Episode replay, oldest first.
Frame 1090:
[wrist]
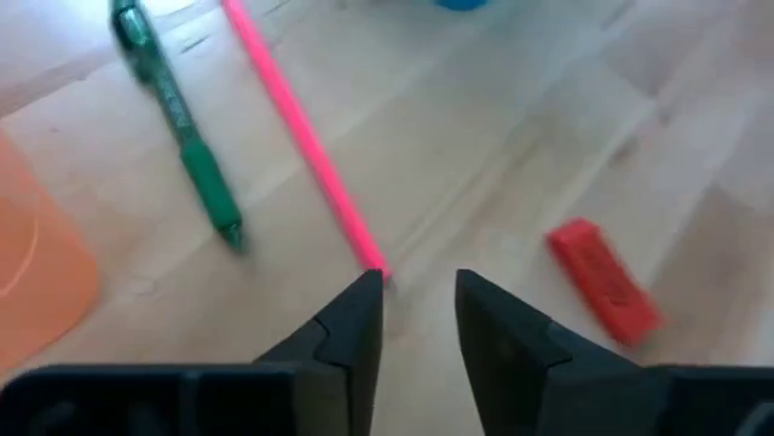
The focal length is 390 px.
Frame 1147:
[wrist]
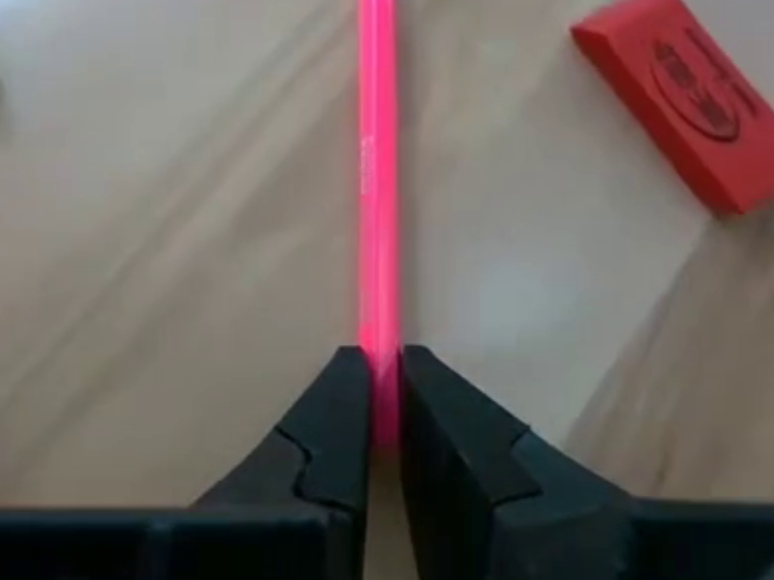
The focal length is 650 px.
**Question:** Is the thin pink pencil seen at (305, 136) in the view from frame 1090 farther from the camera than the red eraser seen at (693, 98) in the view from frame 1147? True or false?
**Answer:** True

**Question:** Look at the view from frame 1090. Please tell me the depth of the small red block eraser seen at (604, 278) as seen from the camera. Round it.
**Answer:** 16cm

